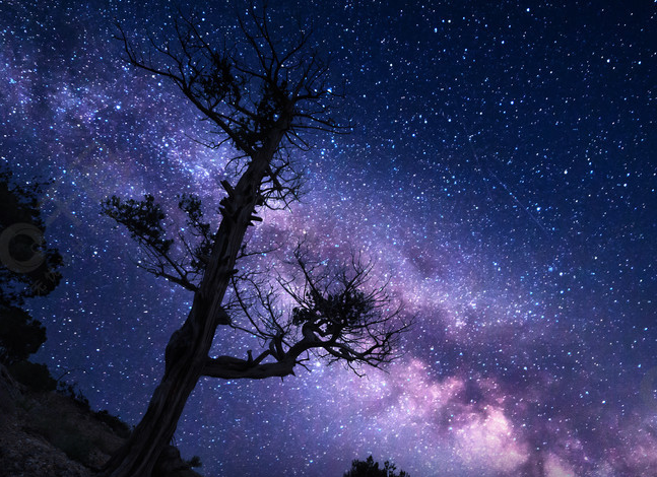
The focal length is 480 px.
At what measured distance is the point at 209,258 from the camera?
9875 millimetres

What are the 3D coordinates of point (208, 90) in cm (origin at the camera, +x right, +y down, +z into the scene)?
(-251, -315, 1144)

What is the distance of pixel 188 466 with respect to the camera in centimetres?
944

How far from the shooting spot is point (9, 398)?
1116 centimetres

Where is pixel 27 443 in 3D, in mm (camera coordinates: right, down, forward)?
(-4526, 3176, 7770)

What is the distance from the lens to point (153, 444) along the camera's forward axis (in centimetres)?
839

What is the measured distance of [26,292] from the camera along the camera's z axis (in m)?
22.3

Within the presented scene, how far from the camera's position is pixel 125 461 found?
8097 millimetres

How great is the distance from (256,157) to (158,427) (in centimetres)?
580

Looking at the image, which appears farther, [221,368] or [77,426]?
[77,426]

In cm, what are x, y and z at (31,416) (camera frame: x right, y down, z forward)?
(-616, 383, 1077)

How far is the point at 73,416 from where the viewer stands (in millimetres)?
17131

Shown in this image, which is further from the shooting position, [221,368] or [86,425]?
[86,425]

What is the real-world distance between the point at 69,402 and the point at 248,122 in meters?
13.9

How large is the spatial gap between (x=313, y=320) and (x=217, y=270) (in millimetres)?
3030

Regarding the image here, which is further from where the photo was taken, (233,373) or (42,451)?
(233,373)

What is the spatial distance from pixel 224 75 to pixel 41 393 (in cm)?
1404

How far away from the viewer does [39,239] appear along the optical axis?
21.8 meters

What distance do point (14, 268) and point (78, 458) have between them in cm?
1492

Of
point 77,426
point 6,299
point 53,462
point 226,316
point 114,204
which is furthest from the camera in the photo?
point 6,299

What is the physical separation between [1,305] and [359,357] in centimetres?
1771

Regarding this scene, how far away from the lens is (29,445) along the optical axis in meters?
7.64

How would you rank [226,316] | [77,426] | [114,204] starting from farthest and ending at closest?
[77,426] → [114,204] → [226,316]
